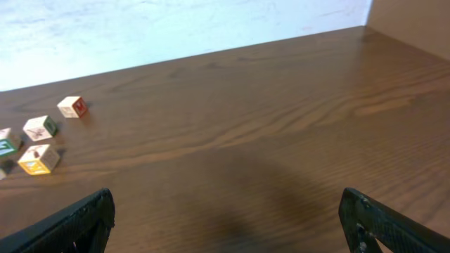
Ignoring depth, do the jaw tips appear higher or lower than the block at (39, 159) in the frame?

lower

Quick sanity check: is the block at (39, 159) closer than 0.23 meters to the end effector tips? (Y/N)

N

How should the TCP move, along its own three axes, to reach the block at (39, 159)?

left by 0.253 meters, down by 0.100 meters, forward by 0.189 meters

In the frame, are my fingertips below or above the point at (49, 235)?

above

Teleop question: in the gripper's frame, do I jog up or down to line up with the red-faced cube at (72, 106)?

down

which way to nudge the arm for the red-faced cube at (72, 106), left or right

left

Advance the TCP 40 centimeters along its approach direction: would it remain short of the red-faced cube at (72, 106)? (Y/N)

N

